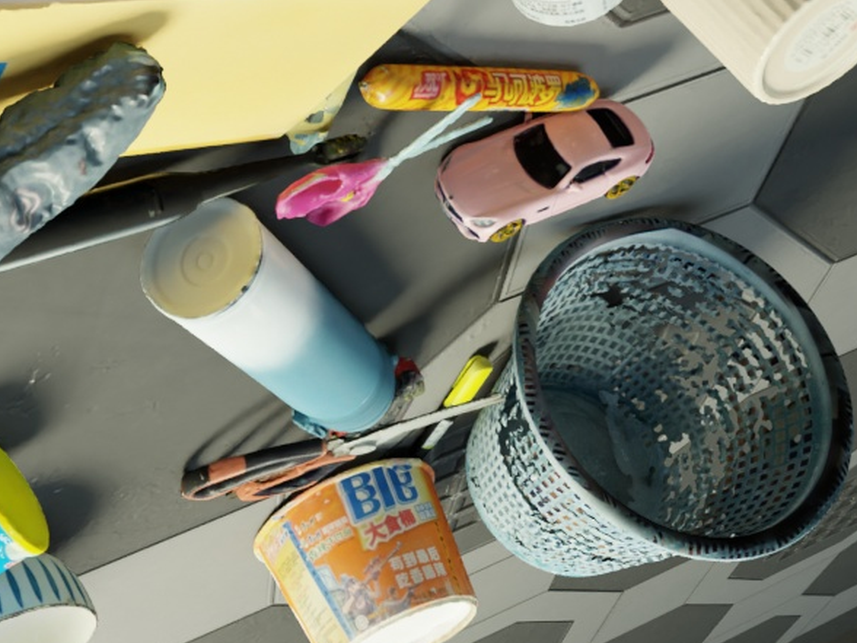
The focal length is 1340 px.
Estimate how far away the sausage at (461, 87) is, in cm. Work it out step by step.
Edges: (358, 87), (598, 87)
Real span across the view ≈ 11.8 cm
Span in pixels = 598 - 358 = 240 px
Distance from the camera = focal length × real span / span in pixels = 1340 × 11.8 / 240 = 65.9 cm
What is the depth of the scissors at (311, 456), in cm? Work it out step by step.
Edges: (182, 477), (498, 402)
Real span across the view ≈ 20.5 cm
Span in pixels = √((498 - 182)² + (477 - 402)²) = 325 px
Distance from the camera = focal length × real span / span in pixels = 1340 × 20.5 / 325 = 84.5 cm
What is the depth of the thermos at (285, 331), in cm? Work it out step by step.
Edges: (167, 224), (369, 428)
Real span across the view ≈ 15.4 cm
Span in pixels = √((369 - 167)² + (428 - 224)²) = 287 px
Distance from the camera = focal length × real span / span in pixels = 1340 × 15.4 / 287 = 71.9 cm
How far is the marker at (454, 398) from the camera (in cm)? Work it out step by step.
Edges: (487, 354), (422, 457)
Real span across the view ≈ 8.7 cm
Span in pixels = √((487 - 422)² + (457 - 354)²) = 122 px
Distance from the camera = focal length × real span / span in pixels = 1340 × 8.7 / 122 = 95.6 cm
